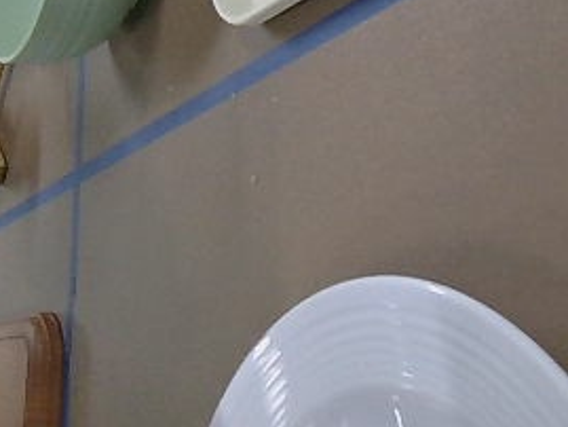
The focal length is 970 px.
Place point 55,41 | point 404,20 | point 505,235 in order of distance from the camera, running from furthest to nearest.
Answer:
1. point 55,41
2. point 404,20
3. point 505,235

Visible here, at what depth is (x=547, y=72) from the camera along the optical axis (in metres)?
0.260

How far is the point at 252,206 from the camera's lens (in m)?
0.397

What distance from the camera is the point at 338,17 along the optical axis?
355 millimetres

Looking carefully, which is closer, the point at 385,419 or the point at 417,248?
the point at 385,419

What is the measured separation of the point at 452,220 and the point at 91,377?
296mm

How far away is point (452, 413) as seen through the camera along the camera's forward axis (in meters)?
0.238

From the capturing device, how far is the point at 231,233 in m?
0.411

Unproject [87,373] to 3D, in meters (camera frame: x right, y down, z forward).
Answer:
(-0.104, 0.085, 0.535)

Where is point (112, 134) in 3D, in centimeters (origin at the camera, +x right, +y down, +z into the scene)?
(-9.1, -4.3, 54.1)

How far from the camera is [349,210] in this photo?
337 mm

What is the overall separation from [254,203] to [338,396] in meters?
0.132

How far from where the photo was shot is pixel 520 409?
211 millimetres

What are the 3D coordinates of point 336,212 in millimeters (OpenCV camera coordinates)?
(19, 0, 344)

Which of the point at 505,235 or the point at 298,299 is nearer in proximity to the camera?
the point at 505,235

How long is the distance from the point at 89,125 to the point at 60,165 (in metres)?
0.052

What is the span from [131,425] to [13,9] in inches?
9.60

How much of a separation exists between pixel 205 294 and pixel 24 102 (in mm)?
317

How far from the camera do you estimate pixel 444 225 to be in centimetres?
29.2

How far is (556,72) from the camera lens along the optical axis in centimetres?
25.8

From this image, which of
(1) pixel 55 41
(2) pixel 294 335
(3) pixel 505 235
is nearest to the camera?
(3) pixel 505 235

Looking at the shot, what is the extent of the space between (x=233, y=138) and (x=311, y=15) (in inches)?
2.76
